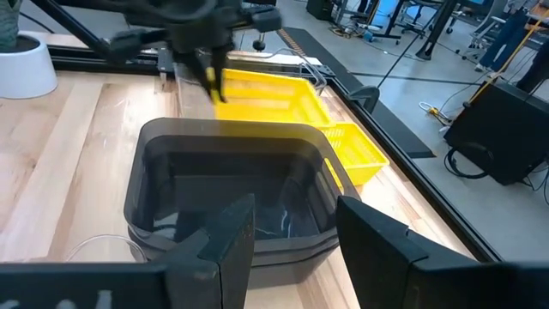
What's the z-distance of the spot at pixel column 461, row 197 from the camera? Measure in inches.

Close to 72.7 inches.

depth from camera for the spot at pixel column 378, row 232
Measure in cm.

Looks like 7.4 centimetres.

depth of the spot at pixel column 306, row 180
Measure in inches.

Roughly 13.6 inches from the viewpoint.

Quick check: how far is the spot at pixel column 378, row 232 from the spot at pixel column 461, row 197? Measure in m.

It's about 2.178 metres.

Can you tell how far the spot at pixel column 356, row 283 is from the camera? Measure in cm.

Approximately 8.8 centimetres.

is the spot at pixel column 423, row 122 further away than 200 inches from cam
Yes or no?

no

